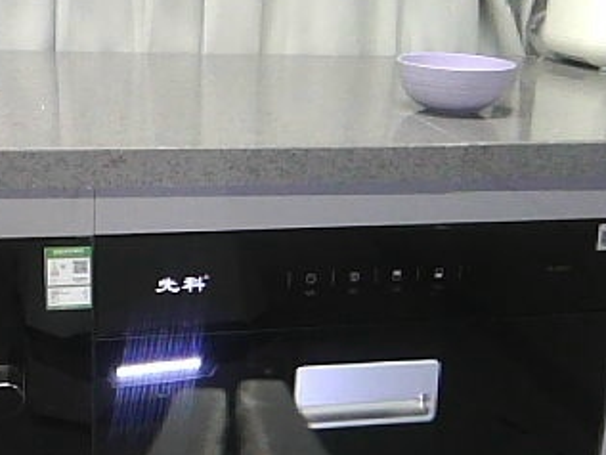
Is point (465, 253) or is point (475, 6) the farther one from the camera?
That would be point (475, 6).

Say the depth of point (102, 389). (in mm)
Point (102, 389) sits about 954mm away.

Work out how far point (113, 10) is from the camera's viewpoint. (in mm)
Maybe 1459mm.

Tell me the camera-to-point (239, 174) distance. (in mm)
Looks like 907mm.

